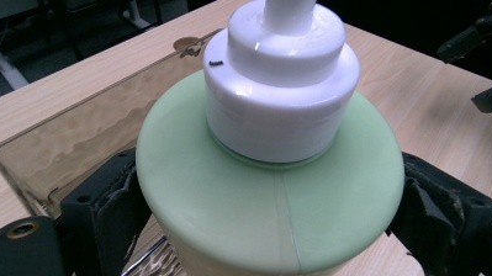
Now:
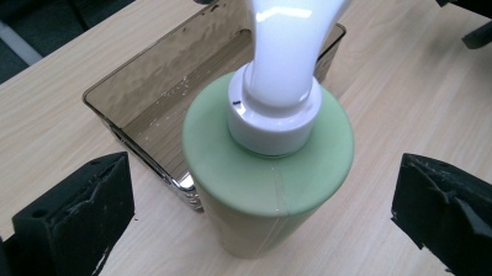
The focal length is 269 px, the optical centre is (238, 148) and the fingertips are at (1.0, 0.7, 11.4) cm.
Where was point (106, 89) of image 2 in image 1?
[33, 142]
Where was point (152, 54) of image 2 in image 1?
[102, 102]
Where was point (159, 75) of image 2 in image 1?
[111, 129]
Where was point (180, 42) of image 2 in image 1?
[140, 90]
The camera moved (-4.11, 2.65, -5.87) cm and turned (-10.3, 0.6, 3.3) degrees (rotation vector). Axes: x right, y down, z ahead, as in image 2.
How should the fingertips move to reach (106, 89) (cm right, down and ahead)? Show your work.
In image 1: (33, 142)
Lens distortion: small
Corrected for the turn = (33, 142) rotated by (10.3, -0.6, -3.3) degrees = (24, 105)
Parallax in x = 24 - 106 = -82 px
Pixels from centre = 24 - 238 = -214 px
Depth = (focal length * move right - pixels from centre * move ahead) / parallax = (269 * (-4.11) - (-214) * (-5.87)) / (-82) = (-1105.59 - 1256.18) / (-82) = -2361.77 / (-82) = 28.8 cm
Right of the camera = (x - centre x) * depth / focal length = (106 - 238) * 28.8 / 269 = -14.1 cm
Down from the camera = (y - centre y) * depth / focal length = (89 - 148) * 28.8 / 269 = -6.3 cm
Offset = (right, down, depth) - fingertips = (-14.1, -6.3, 28.8) - (1.0, 0.7, 11.4) = (-15.1, -7.0, 17.4) cm
Would closing now pinch that exact spot? no
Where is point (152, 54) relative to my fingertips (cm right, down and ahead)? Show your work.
In image 1: (102, 102)
Lens distortion: small
Corrected for the turn = (102, 102) rotated by (10.3, -0.6, -3.3) degrees = (88, 58)
Parallax in x = 88 - 152 = -64 px
Pixels from centre = 88 - 238 = -150 px
Depth = (focal length * move right - pixels from centre * move ahead) / parallax = (269 * (-4.11) - (-150) * (-5.87)) / (-64) = (-1105.59 - 880.5) / (-64) = -1986.09 / (-64) = 31.0 cm
Right of the camera = (x - centre x) * depth / focal length = (152 - 238) * 31.0 / 269 = -9.9 cm
Down from the camera = (y - centre y) * depth / focal length = (54 - 148) * 31.0 / 269 = -10.8 cm
Offset = (right, down, depth) - fingertips = (-9.9, -10.8, 31.0) - (1.0, 0.7, 11.4) = (-10.9, -11.5, 19.6) cm
Would closing now pinch that exact spot? no
